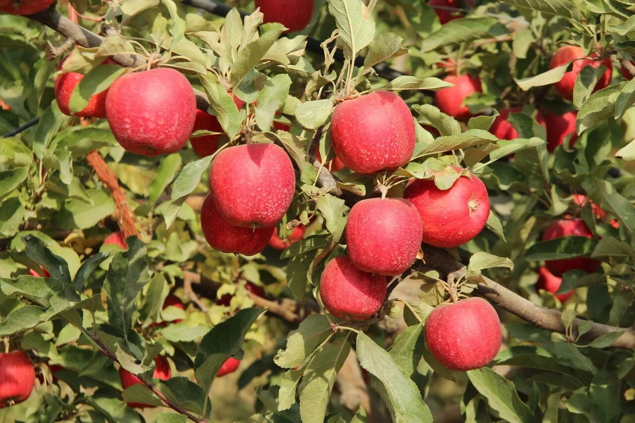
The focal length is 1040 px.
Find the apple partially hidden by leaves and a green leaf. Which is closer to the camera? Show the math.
Apple partially hidden by leaves: pixel (464, 334), depth: about 93.5 cm
Green leaf: pixel (125, 285), depth: about 102.9 cm
Compare the depths: 93.5 < 102.9
Closer: apple partially hidden by leaves
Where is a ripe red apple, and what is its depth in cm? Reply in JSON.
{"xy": [152, 111], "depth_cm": 85.1}
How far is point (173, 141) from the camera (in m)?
0.869
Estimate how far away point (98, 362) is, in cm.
119.1
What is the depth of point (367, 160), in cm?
90.2
